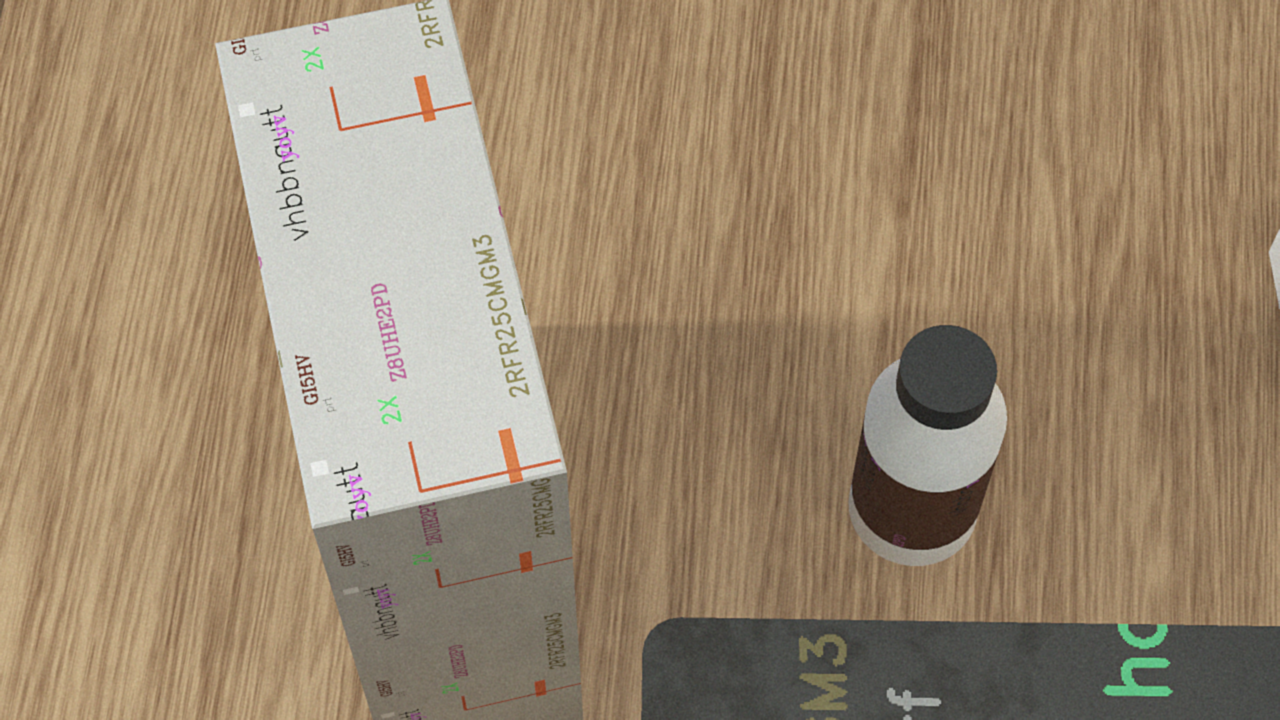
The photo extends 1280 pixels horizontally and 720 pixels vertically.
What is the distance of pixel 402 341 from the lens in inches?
26.02

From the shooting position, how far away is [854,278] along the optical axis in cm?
90.7

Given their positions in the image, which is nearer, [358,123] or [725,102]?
[358,123]

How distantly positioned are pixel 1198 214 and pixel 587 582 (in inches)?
10.45

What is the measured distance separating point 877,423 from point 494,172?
8.12 inches

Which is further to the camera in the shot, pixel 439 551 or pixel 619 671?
pixel 619 671

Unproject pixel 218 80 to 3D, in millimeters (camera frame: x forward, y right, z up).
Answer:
(944, -159, 105)

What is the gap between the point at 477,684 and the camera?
2.548 feet

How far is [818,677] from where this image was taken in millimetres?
841

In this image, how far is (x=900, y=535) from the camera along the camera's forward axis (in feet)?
2.745

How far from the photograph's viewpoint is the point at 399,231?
67.5 centimetres

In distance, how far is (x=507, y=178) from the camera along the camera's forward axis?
0.925m

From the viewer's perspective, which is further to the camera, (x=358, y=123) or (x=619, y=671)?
(x=619, y=671)

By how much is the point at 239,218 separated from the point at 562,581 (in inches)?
10.42

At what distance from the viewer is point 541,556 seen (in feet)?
2.276

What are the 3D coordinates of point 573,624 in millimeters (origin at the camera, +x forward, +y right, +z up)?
(749, -20, -79)

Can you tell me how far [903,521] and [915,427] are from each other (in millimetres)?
57
